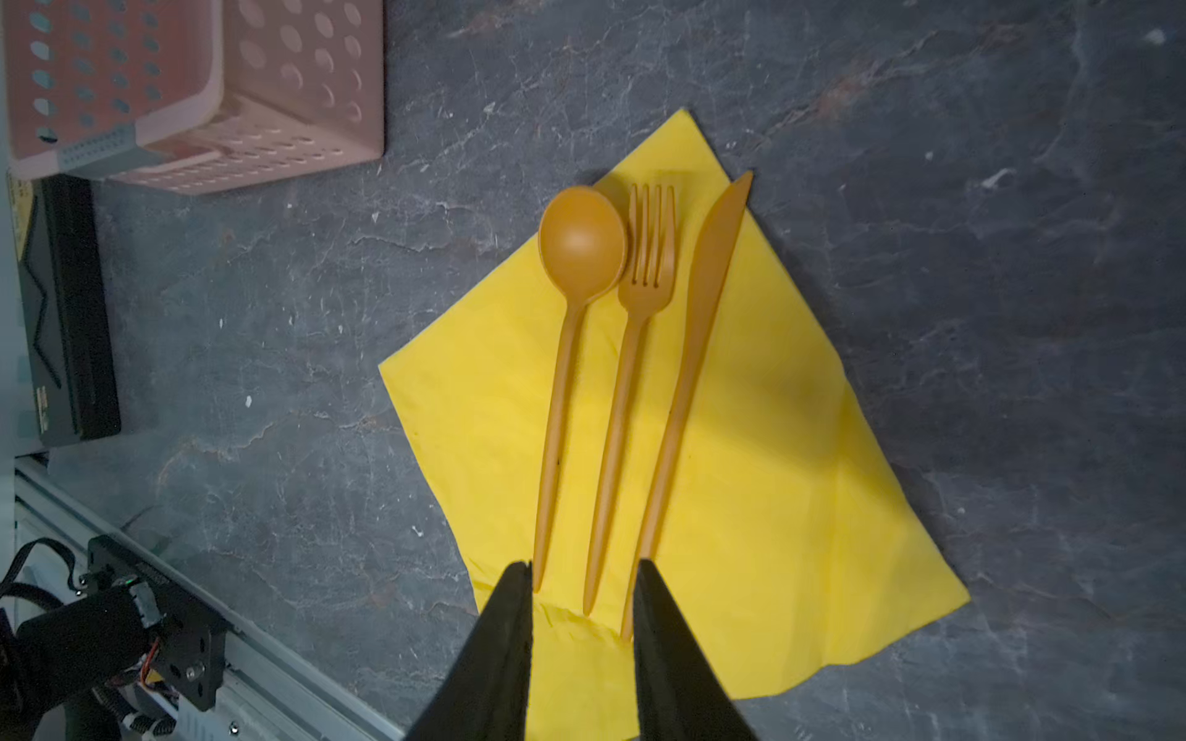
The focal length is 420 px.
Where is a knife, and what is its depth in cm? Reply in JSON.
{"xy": [723, 222], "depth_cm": 16.4}
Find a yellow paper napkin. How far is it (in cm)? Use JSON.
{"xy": [805, 569], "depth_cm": 15.8}
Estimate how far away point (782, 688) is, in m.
0.161
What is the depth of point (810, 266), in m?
0.155
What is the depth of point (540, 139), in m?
0.196
